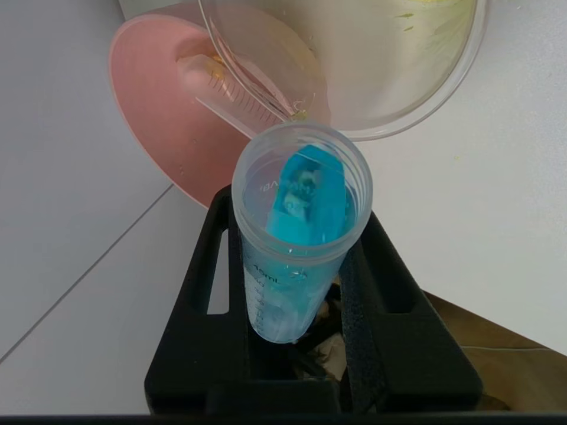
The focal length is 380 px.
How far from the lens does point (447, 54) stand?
19.8cm

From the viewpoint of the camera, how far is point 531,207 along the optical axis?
0.779 feet

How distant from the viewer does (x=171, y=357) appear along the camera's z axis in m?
0.070

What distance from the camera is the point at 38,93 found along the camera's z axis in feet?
0.838

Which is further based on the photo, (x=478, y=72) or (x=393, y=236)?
(x=393, y=236)

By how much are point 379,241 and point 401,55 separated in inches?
5.92

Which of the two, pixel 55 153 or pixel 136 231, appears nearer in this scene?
pixel 55 153

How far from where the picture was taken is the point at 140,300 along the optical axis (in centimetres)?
47.1

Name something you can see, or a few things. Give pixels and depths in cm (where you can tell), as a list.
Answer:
- beaker (401, 65)
- pink bowl (159, 118): 27.1 cm

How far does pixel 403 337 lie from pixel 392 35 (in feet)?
0.591

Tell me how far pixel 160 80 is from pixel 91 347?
32.3 cm

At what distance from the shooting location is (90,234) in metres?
0.351

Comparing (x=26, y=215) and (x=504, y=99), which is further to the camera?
(x=26, y=215)

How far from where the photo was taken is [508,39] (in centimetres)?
18.0

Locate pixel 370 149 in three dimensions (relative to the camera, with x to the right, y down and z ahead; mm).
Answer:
(60, -44, 270)

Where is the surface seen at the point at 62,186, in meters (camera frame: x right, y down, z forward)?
(-0.184, -0.022, 0.303)

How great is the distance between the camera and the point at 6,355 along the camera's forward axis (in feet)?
1.043

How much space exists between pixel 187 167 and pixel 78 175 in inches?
4.15
